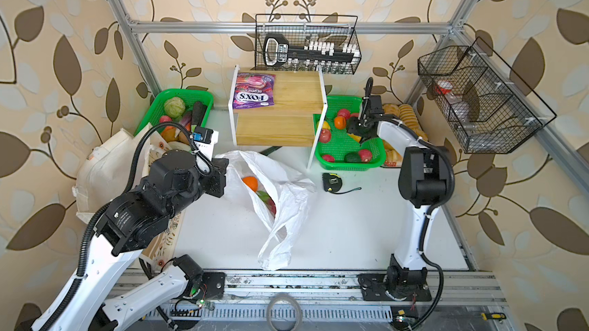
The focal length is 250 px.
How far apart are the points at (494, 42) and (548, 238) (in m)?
0.565
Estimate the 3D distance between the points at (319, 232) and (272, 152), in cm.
36.7
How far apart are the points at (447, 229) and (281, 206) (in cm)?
60.8
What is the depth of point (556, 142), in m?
0.578
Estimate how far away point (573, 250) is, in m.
0.573
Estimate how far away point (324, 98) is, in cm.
75.9
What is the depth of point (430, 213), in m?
0.583
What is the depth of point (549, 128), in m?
0.604
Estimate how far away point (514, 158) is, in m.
0.715
